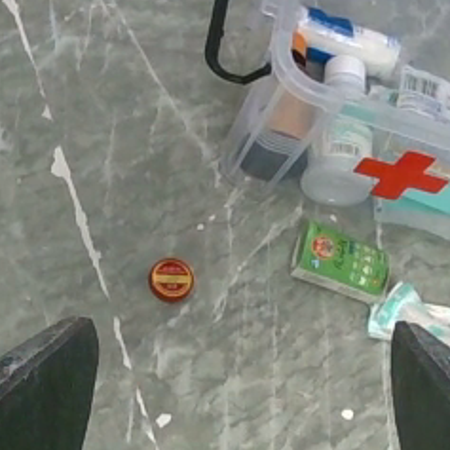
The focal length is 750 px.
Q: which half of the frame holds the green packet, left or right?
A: right
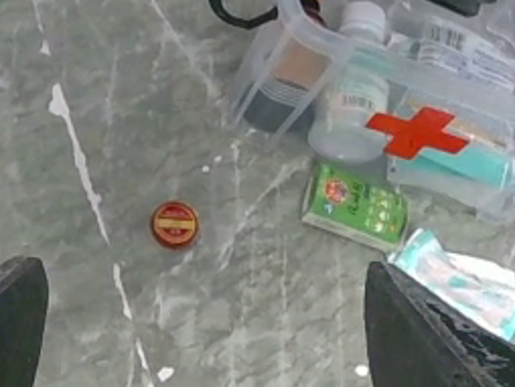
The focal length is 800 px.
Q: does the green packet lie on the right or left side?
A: right
